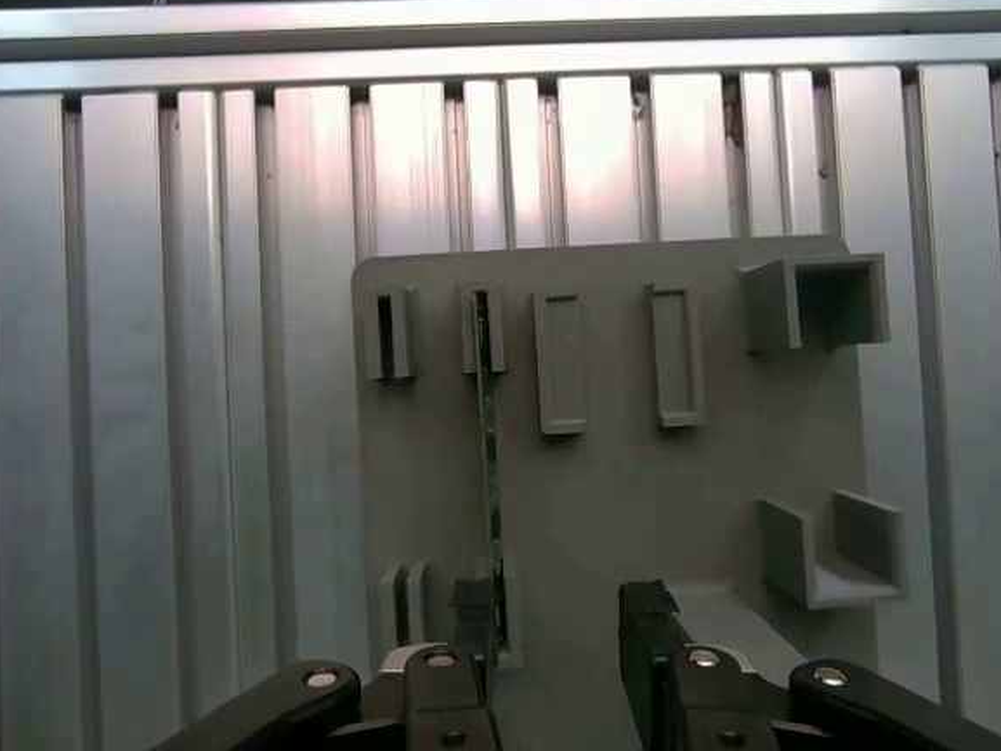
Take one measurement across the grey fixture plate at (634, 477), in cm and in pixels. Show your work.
Actual span ≈ 20.6 cm
Opposite edges: (364, 511), (864, 484)
Span in pixels = √((864 - 364)² + (511 - 484)²) = 501 px
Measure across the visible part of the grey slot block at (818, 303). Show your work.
Actual span ≈ 5.0 cm
Opposite edges: (744, 308), (884, 299)
Span in pixels = √((884 - 744)² + (308 - 299)²) = 140 px
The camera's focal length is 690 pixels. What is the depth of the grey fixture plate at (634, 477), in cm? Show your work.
Depth = focal length · actual span / span in pixels = 690 · 20.6 / 501 = 28.4 cm
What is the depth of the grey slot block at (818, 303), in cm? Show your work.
Depth = focal length · actual span / span in pixels = 690 · 5.0 / 140 = 24.6 cm
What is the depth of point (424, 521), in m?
0.28
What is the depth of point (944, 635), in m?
0.29
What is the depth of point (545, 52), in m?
0.29
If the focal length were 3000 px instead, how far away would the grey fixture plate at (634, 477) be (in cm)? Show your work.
Depth = focal length · actual span / span in pixels = 3000 · 20.6 / 501 = 123.4 cm
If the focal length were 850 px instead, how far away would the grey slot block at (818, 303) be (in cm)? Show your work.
Depth = focal length · actual span / span in pixels = 850 · 5.0 / 140 = 30.4 cm
